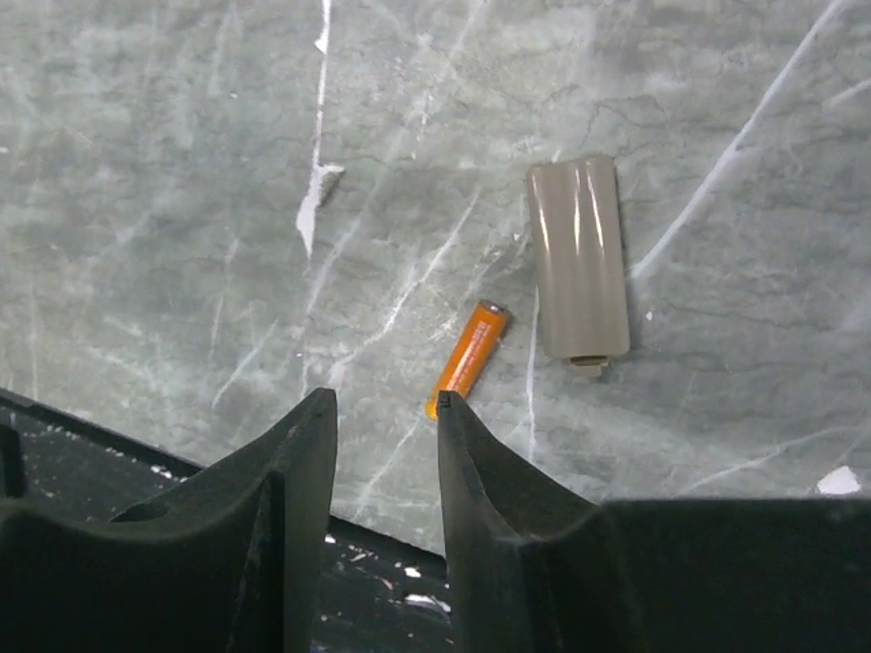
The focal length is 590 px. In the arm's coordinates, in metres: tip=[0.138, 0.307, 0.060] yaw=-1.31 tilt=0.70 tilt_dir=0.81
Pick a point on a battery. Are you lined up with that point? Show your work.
Battery: pixel (490, 319)
Spot straight below the gripper: (452, 339)
Offset right in the image ≈ 0.014 m
Offset up in the image ≈ 0.010 m
Image right, in the arm's axes = (cos(yaw), sin(yaw)) = (cos(-1.31), sin(-1.31)) = (0.258, -0.966)
Image up, in the arm's axes = (-sin(yaw), cos(yaw)) = (0.966, 0.258)
Move = offset right × image right + offset up × image up = 0.014 × (0.258, -0.966) + 0.010 × (0.966, 0.258) = (0.013, -0.011) m
Goal = tip + move = (0.138, 0.307) + (0.013, -0.011) = (0.151, 0.296) m
Length of the move = √(0.013² + (-0.011)²) = 0.017 m
Lined up (within 0.02 m)? 0.017 < 0.02, so yes
